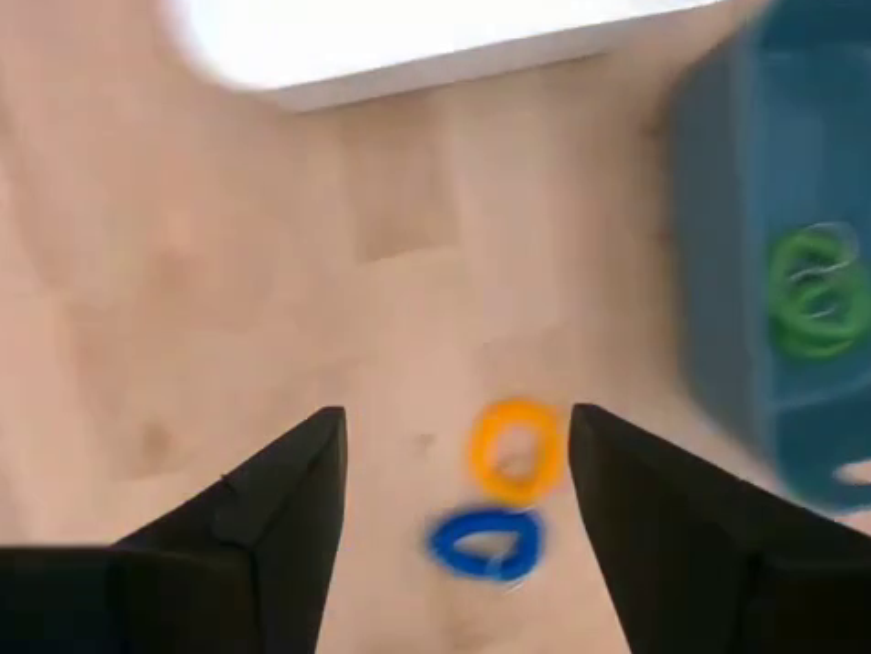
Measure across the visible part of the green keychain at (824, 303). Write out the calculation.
Real size ≈ 6.5 cm
Opposite edges: (817, 226), (830, 357)
Size in the image = sqrt((830 - 817)^2 + (357 - 226)^2) = 132 px
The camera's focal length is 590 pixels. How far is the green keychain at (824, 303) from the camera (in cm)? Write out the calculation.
Depth = focal length * real size / size in the image = 590 * 6.5 / 132 = 29.1 cm
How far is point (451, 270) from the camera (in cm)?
27.7
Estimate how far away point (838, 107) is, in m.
0.277
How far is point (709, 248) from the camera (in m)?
0.254
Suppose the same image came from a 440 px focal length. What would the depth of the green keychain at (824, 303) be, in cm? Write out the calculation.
Depth = focal length * real size / size in the image = 440 * 6.5 / 132 = 21.7 cm
